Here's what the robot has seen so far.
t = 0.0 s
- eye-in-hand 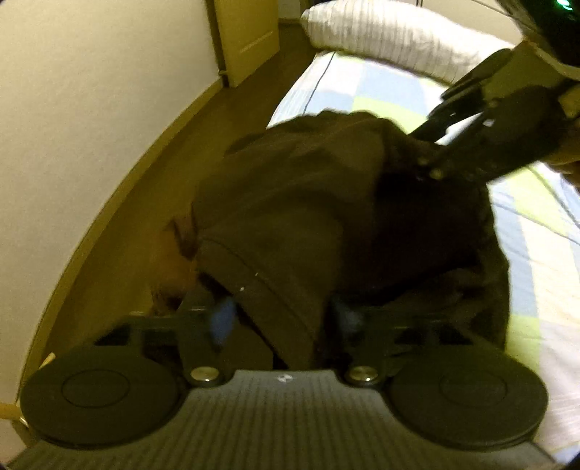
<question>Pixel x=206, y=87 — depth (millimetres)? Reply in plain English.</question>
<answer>Pixel x=206, y=87 is at a depth of 1186 millimeters.</answer>
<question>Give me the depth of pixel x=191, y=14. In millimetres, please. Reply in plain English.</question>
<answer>The distance from the camera to pixel x=191, y=14 is 863 millimeters.</answer>
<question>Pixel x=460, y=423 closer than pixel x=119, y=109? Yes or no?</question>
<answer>yes</answer>
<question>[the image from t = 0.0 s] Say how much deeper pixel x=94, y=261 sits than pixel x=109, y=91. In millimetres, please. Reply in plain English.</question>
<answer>The depth of pixel x=94, y=261 exceeds that of pixel x=109, y=91 by 142 millimeters.</answer>
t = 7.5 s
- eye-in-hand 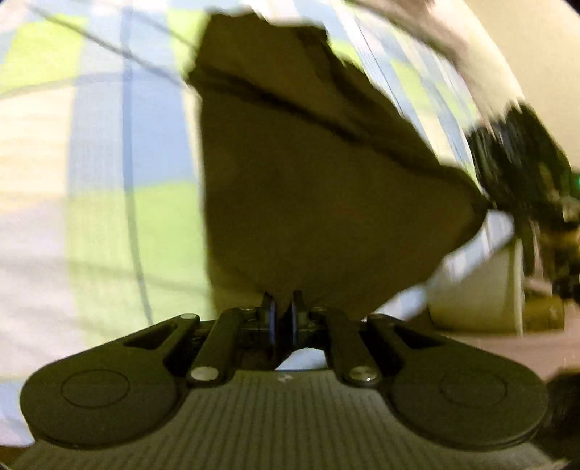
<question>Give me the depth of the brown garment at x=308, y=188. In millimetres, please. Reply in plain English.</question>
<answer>The distance between the lens and the brown garment at x=308, y=188 is 335 millimeters.</answer>
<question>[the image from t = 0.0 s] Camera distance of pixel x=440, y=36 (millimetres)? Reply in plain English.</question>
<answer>Pixel x=440, y=36 is at a depth of 368 millimeters.</answer>
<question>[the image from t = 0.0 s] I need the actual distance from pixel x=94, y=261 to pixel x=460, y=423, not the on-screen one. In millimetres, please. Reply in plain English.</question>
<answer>Measured point to point, pixel x=94, y=261 and pixel x=460, y=423 are 1131 millimeters apart.</answer>
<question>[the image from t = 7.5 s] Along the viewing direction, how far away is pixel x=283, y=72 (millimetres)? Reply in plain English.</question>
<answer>The range from the camera to pixel x=283, y=72 is 360 millimeters.</answer>
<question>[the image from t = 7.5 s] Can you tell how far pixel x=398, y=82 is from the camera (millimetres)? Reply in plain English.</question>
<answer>The camera sees pixel x=398, y=82 at a depth of 573 millimeters.</answer>
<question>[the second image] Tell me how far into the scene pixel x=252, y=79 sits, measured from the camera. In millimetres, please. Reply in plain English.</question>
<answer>Looking through the camera, pixel x=252, y=79 is about 334 millimeters away.</answer>
